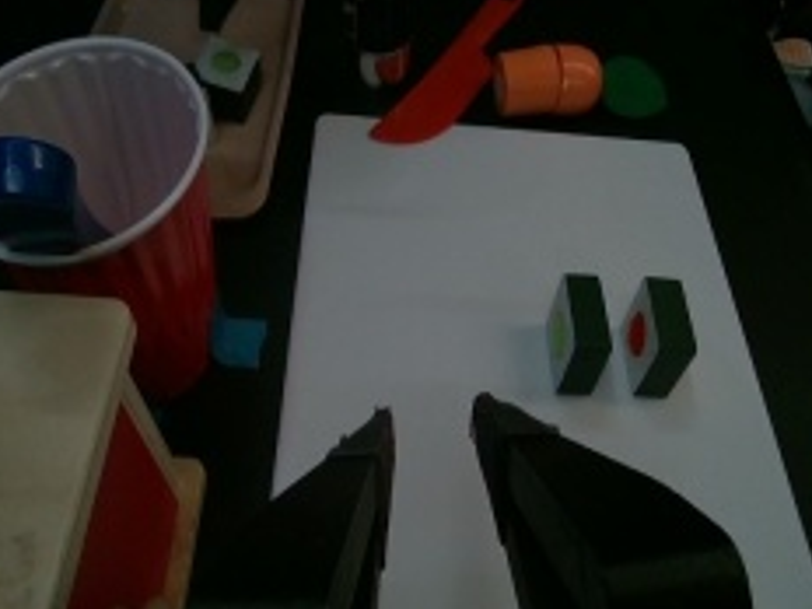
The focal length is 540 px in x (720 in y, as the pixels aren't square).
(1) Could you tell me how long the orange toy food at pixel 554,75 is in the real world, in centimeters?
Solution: About 7.4 centimeters.
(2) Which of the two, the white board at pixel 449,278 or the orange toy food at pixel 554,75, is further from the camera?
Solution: The orange toy food is further away.
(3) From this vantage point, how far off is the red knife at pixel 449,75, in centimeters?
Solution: Roughly 37.7 centimeters from the viewpoint.
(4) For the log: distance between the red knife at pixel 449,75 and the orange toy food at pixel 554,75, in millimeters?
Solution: About 74 millimeters.
